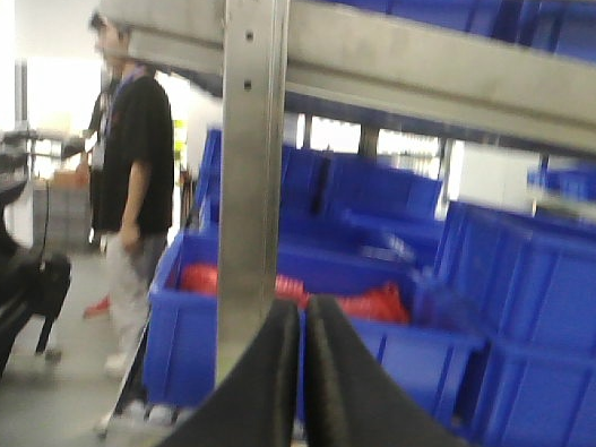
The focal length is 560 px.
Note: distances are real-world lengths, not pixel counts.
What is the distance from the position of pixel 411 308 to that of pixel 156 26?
0.709 m

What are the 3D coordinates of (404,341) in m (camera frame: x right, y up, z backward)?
(0.148, -0.164, -0.790)

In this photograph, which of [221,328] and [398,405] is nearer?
[398,405]

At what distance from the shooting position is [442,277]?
1.028 metres

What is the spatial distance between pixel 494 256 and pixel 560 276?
0.109 m

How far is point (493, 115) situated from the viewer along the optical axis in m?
0.673

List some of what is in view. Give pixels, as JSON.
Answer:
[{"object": "person", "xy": [136, 174]}]

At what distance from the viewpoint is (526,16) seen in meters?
0.752

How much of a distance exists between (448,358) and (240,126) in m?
0.453

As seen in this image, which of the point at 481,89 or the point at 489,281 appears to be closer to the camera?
the point at 481,89

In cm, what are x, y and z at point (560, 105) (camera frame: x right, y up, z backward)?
(32.0, 14.4, -67.6)

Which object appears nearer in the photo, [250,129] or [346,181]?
[250,129]

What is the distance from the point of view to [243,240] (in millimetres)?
625

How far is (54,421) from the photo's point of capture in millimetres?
2165

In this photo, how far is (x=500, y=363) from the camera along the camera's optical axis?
2.592 feet

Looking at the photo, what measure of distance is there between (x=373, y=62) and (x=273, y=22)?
126 mm

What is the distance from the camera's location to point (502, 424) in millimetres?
805

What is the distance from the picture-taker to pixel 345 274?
110.8 centimetres
